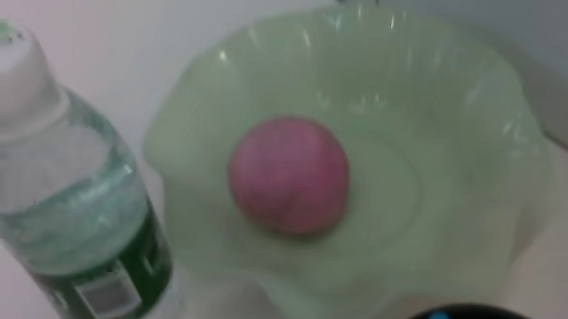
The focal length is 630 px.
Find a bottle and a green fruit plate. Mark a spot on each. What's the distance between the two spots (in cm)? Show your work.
Bottle: pixel (72, 224), depth ~ 24.9 cm
Green fruit plate: pixel (451, 151), depth ~ 38.4 cm
Gap in the image plane ~ 17.1 cm
Depth gap = 38.4 - 24.9 = 13.5 cm
Straight-line distance = sqrt(gap in the image plane**2 + depth gap**2) = sqrt(17.1**2 + 13.5**2) = 21.8 cm
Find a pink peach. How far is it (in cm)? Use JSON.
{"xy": [290, 175], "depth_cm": 32.4}
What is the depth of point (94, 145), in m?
0.25
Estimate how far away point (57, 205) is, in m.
0.24
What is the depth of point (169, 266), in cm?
31.1
